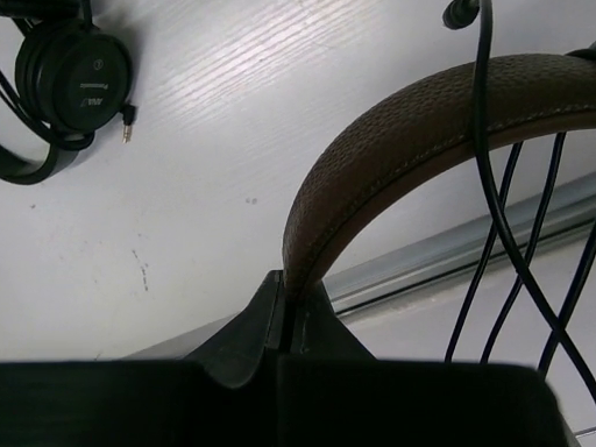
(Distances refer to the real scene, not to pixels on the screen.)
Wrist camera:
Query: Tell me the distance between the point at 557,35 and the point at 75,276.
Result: 0.411 meters
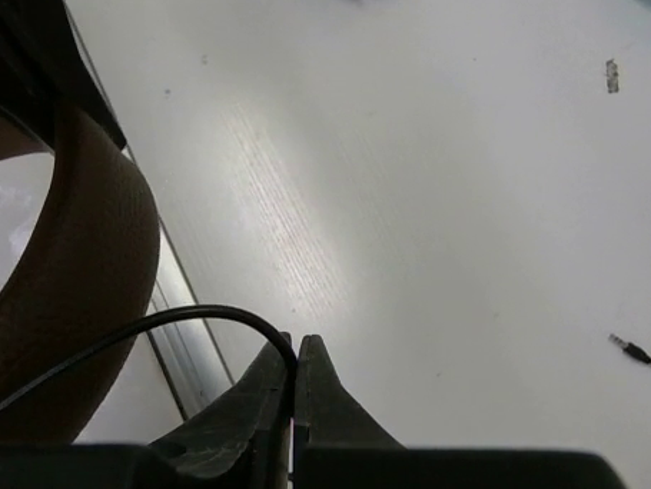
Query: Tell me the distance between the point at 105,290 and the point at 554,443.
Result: 0.368 meters
